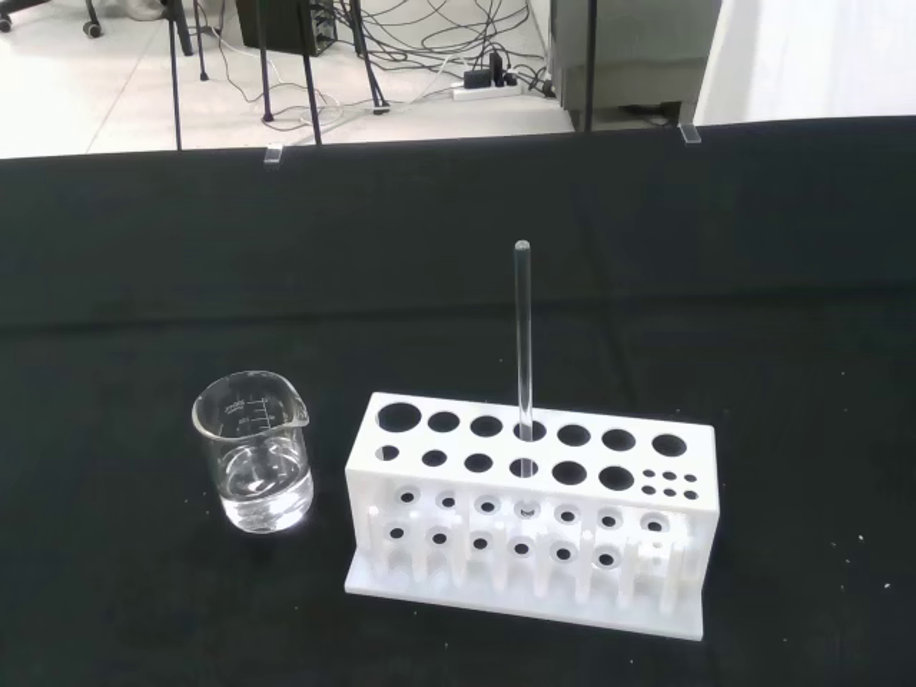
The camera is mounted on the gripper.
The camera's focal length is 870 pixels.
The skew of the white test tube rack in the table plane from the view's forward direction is 78°.
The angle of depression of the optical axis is 40°.
